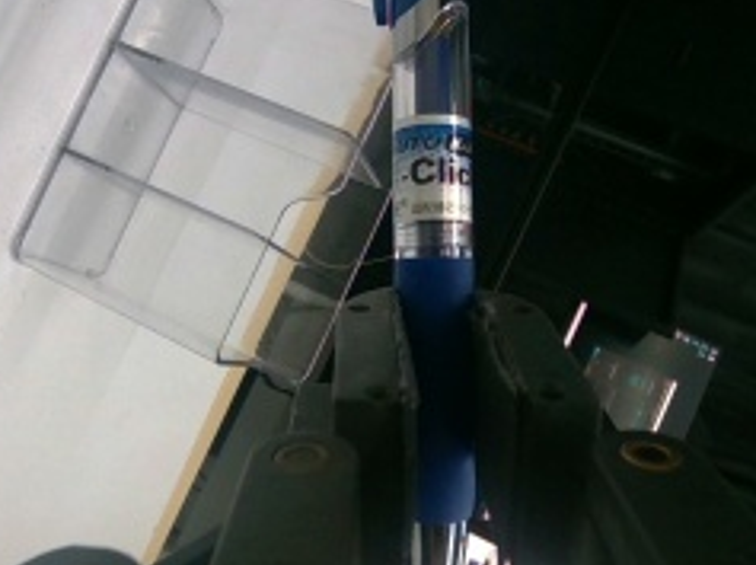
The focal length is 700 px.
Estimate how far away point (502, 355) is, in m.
0.088
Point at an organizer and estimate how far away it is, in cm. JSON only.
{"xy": [212, 199], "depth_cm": 22.7}
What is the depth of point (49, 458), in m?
0.315
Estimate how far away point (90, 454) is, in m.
0.349
